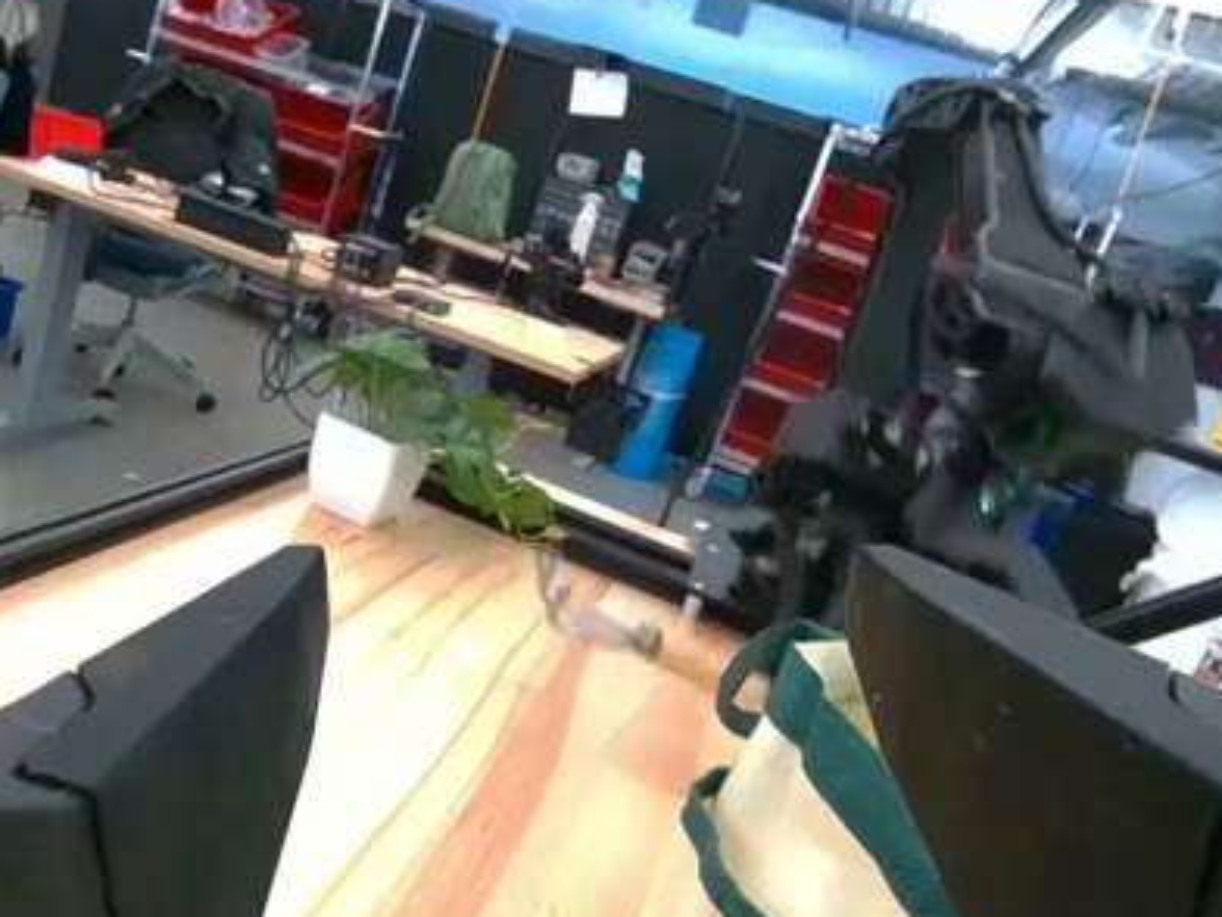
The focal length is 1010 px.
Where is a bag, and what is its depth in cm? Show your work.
Pixel: (472, 201)
Opposite edges: (458, 233), (474, 141)
Span in pixels = √((474 − 458)² + (233 − 141)²) = 93 px
True span ≈ 39.2 cm
Distance = focal length × true span ÷ span in pixels = 1010 × 39.2 ÷ 93 = 425.7 cm
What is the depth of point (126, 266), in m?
3.195
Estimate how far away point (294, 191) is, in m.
4.282
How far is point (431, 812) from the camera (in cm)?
42.9
